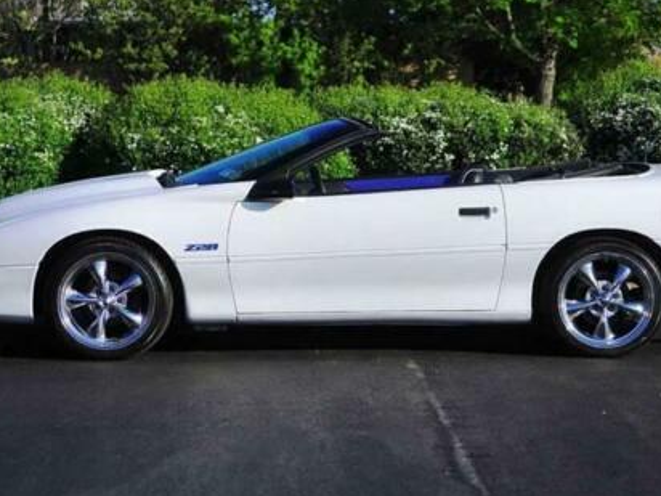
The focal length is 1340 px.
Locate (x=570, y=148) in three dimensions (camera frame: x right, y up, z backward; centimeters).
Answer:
(266, 110, -1477)

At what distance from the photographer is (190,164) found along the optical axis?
14.3 m

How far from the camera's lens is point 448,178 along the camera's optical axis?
23.9 ft

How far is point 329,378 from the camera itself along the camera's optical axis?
6.71 metres

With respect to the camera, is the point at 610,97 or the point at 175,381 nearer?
the point at 175,381

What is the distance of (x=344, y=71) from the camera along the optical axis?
2705cm

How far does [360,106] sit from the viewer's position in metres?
14.8

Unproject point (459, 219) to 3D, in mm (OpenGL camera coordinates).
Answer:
(677, 151, -7002)

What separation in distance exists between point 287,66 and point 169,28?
2527 mm

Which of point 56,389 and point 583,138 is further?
point 583,138

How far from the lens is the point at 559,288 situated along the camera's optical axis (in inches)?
277

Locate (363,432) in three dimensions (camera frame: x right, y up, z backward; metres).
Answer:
(0.14, -0.77, -5.62)

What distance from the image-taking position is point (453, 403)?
6.13 m

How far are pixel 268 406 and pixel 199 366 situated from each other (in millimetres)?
1001

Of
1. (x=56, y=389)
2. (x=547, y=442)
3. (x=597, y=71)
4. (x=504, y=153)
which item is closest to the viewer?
(x=547, y=442)

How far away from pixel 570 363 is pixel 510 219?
819 mm

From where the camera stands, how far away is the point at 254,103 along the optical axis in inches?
580

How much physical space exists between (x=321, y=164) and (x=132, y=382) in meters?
1.62

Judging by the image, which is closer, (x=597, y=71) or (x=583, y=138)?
(x=583, y=138)

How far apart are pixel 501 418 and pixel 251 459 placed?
4.03ft

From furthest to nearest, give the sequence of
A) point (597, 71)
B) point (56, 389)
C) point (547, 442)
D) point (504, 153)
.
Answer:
point (597, 71)
point (504, 153)
point (56, 389)
point (547, 442)

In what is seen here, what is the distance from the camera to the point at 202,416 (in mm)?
5935

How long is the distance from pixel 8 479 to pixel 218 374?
1913 millimetres
